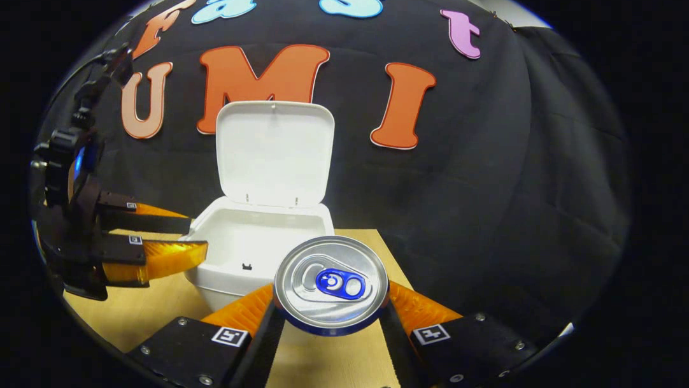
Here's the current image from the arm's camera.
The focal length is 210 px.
depth of the bin located at (255, 246) Answer: Around 37.4 cm.
Could you estimate how far the pop can located at (331, 285) is from the camera? Answer: Around 10.7 cm.
Please compute the straight-line distance between the point at (331, 250) and the pop can located at (331, 285). Answer: Around 2.6 cm.
Straight-line distance, the bin located at (255, 246) to the point at (427, 84)? Answer: Around 62.6 cm.
depth from camera for the point at (314, 148) Answer: Around 30.7 cm.
